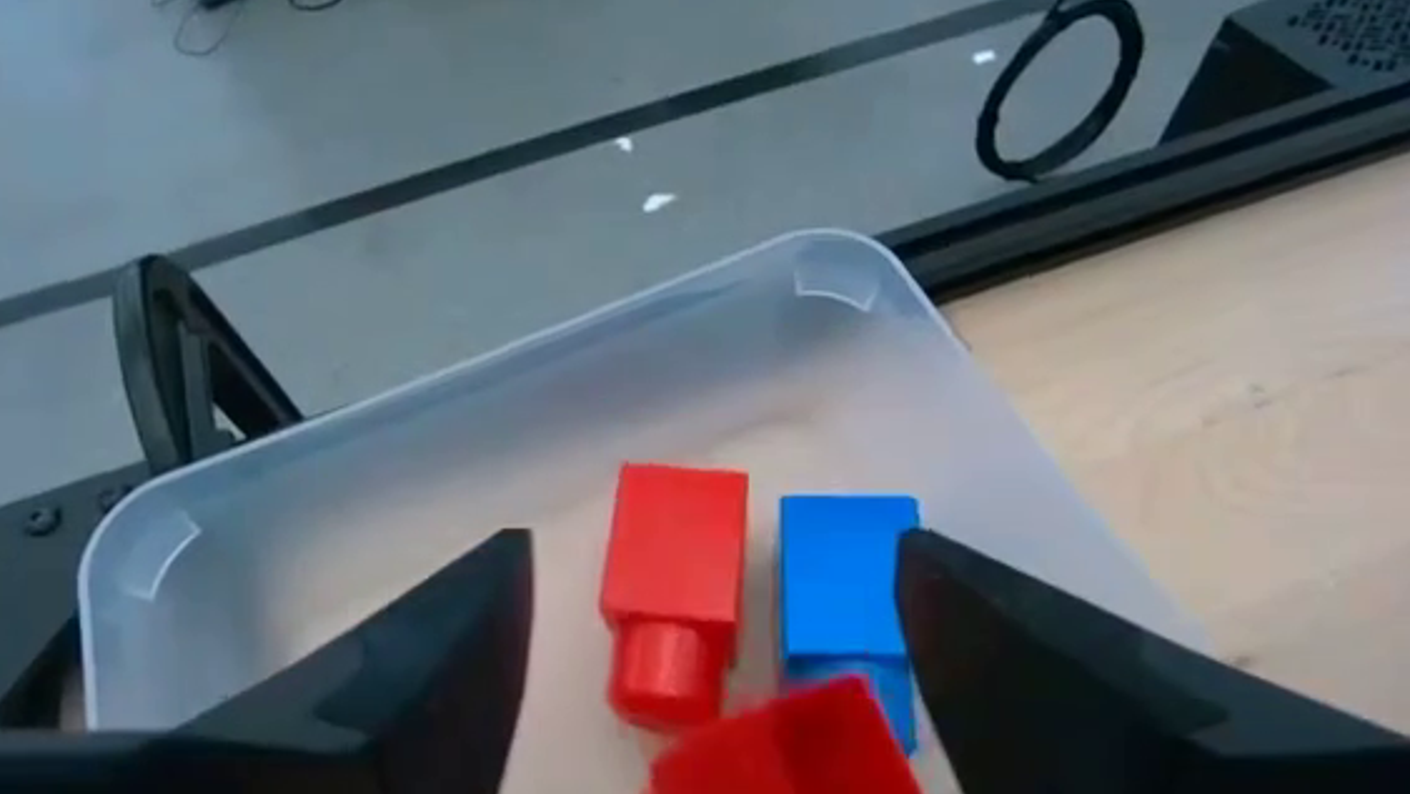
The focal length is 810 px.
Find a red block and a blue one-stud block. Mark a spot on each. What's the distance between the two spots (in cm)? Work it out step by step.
Red block: pixel (674, 549), depth ≈ 18.4 cm
Blue one-stud block: pixel (837, 529), depth ≈ 18.2 cm
Gap in the image plane ≈ 3.7 cm
Depth gap = 18.4 − 18.2 = 0.2 cm
Total distance = √(gap in the image plane² + depth gap²) = √(3.7² + 0.2²) = 3.7 cm
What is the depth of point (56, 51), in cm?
195.9
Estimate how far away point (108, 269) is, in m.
1.553
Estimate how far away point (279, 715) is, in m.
0.060
